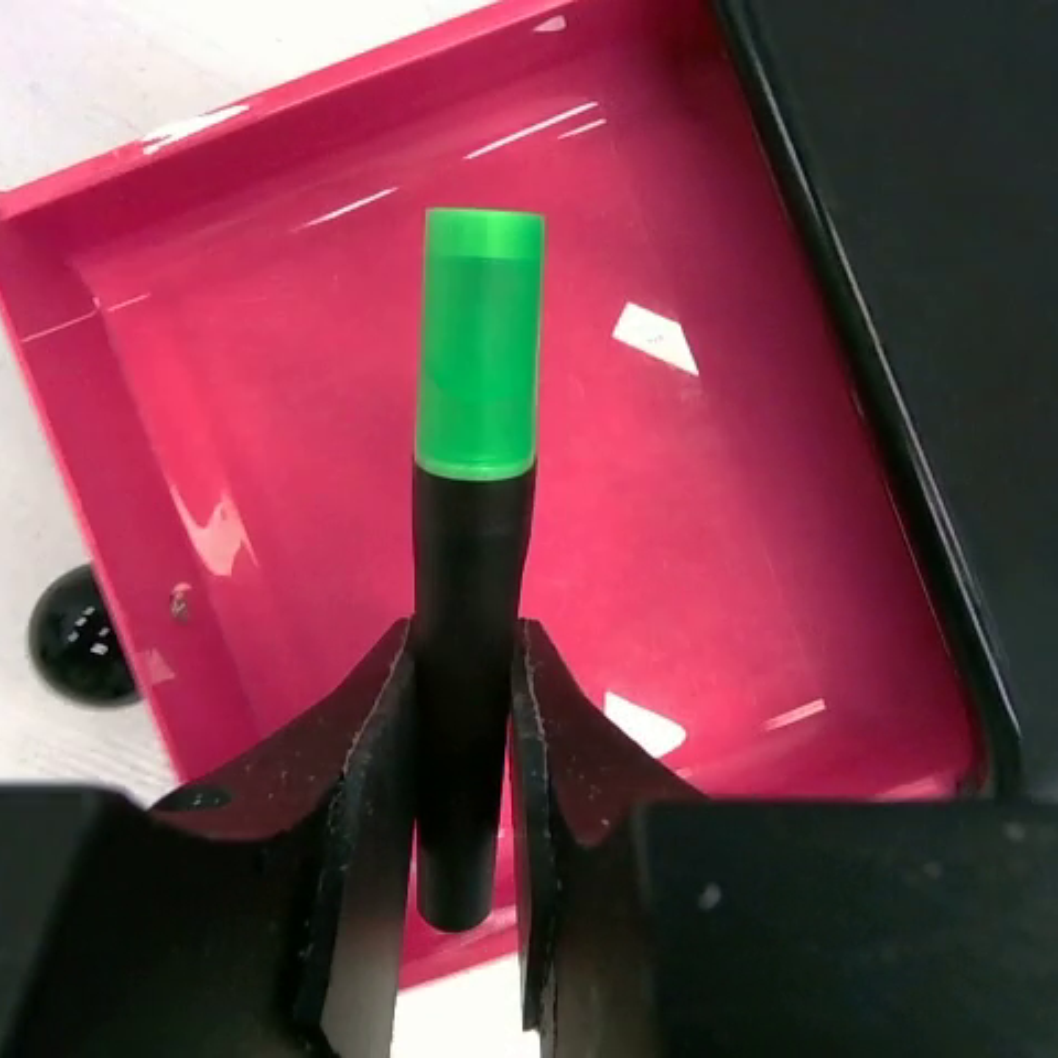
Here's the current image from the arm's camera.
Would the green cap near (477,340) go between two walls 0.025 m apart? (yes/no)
yes
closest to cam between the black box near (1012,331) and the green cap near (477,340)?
green cap
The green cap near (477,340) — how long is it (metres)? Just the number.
0.032
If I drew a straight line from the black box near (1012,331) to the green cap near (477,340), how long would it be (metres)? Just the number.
0.105
